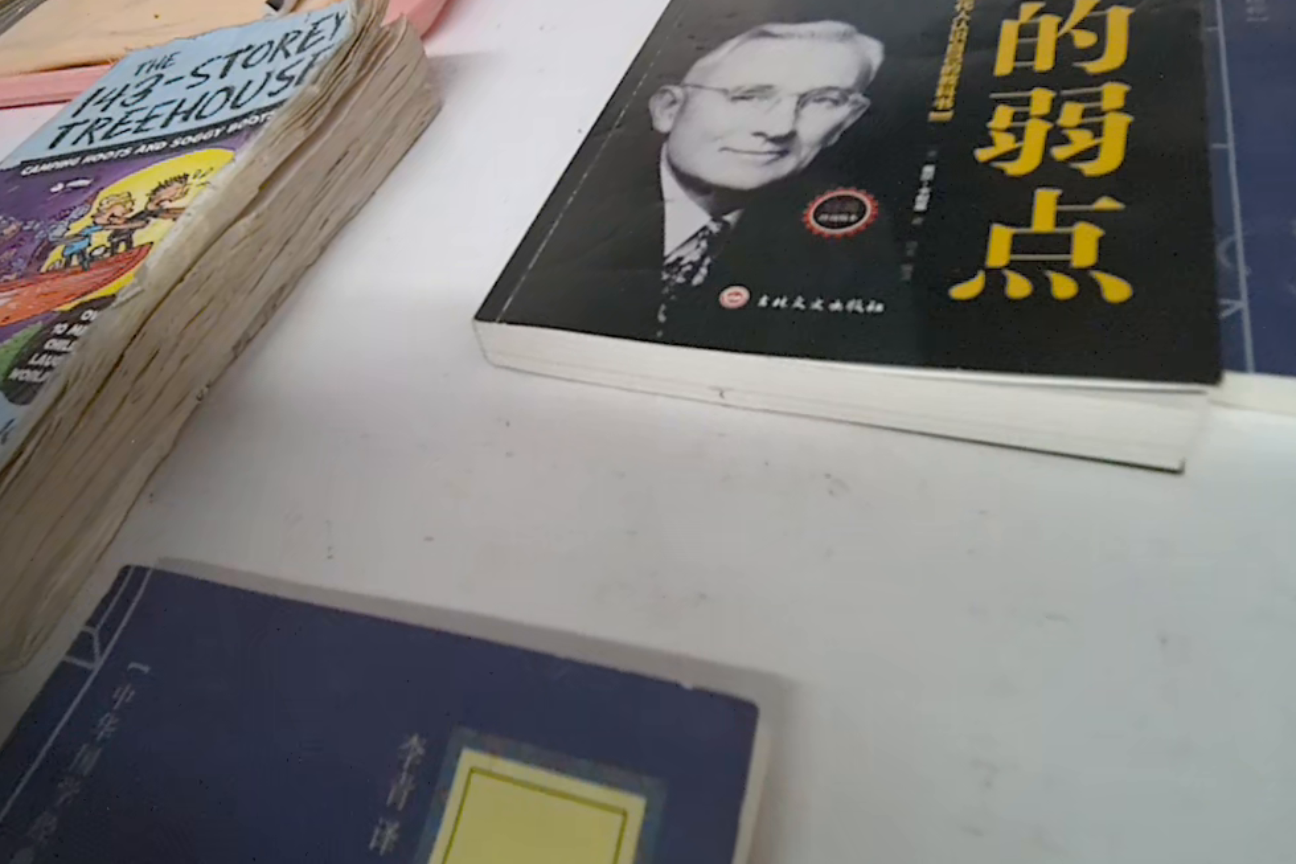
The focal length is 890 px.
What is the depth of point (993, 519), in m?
0.15
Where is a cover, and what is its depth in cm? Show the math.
Pixel: (897, 164)
Edges: (589, 131), (1203, 104)
Span in the image = √((1203 - 589)² + (131 - 104)²) = 615 px
Actual span ≈ 13.7 cm
Distance = focal length × actual span / span in the image = 890 × 13.7 / 615 = 19.8 cm
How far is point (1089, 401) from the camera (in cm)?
14.6
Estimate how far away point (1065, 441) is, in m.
0.15
